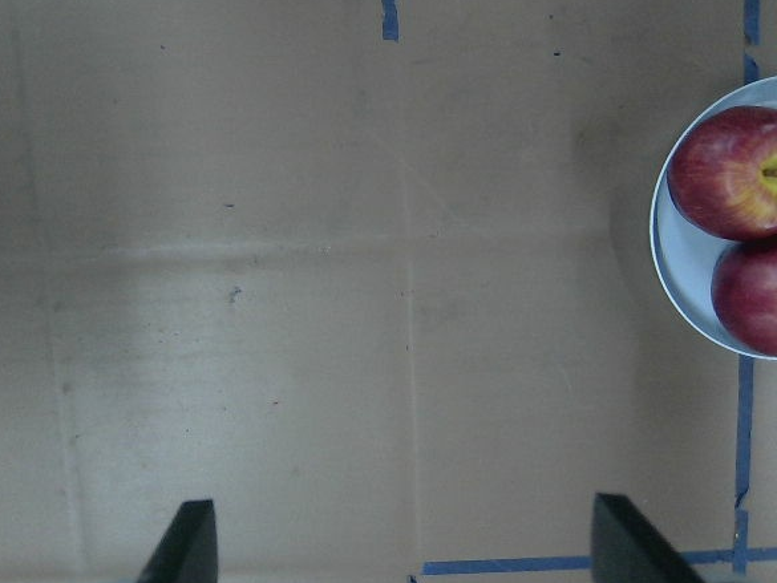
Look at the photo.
With the gripper as reference, the plate at (687,252) sits to the right.
Looking through the camera, the plate at (687,252) is about 40 centimeters away.
In gripper coordinates, the vertical delta from the gripper's pointing axis to the plate at (687,252) is 6 centimeters up.
